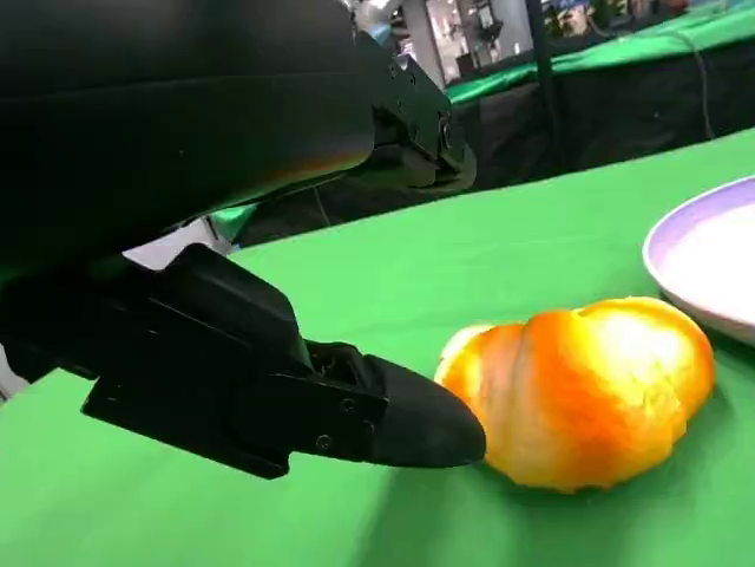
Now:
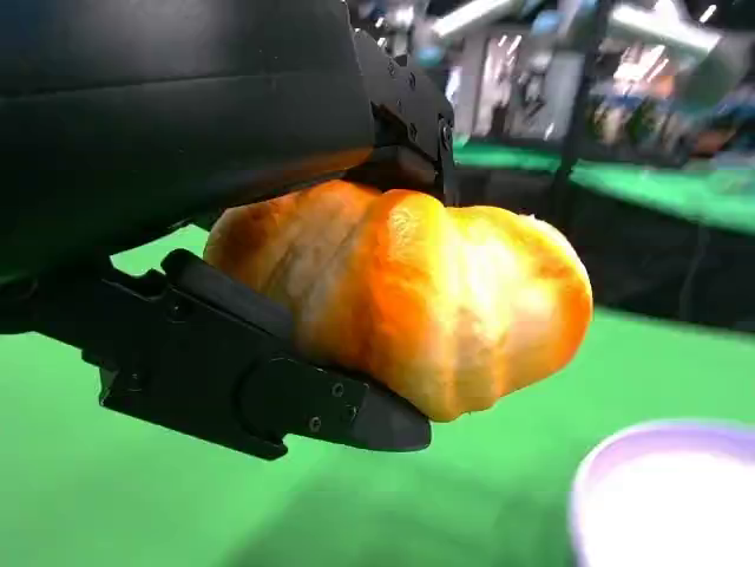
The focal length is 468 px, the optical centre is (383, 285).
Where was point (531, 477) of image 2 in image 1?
[604, 279]
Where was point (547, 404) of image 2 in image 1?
[600, 234]
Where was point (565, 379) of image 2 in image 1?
[610, 214]
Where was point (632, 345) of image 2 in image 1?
[663, 169]
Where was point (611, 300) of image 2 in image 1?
hidden
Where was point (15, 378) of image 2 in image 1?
hidden
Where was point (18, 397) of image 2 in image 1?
hidden
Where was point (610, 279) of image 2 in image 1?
[631, 145]
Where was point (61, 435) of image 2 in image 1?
hidden
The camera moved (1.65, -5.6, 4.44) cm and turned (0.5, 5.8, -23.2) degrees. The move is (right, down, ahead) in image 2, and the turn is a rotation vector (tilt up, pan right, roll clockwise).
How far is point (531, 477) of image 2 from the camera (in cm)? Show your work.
Same point in image 1: (604, 279)
Lens distortion: small
Without the rotation = (604, 279) rotated by (-0.5, -5.8, 23.2) degrees = (534, 358)
Disparity in y = 358 − 477 = -119 px
Pixels from centre = 358 − 285 = 73 px
Depth = (focal length × move down − pixels from centre × move ahead) ÷ disparity = (468 × (-5.6) − 73 × 4.44) ÷ (-119) = (-2620.8 − 324.12) ÷ (-119) = -2944.92 ÷ (-119) = 24.7 cm
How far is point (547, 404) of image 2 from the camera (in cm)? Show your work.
Same point in image 1: (600, 234)
Lens distortion: small
Without the rotation = (600, 234) rotated by (-0.5, -5.8, 23.2) degrees = (548, 317)
Disparity in y = 317 − 404 = -87 px
Pixels from centre = 317 − 285 = 32 px
Depth = (focal length × move down − pixels from centre × move ahead) ÷ disparity = (468 × (-5.6) − 32 × 4.44) ÷ (-87) = (-2620.8 − 142.08) ÷ (-87) = -2762.88 ÷ (-87) = 31.8 cm
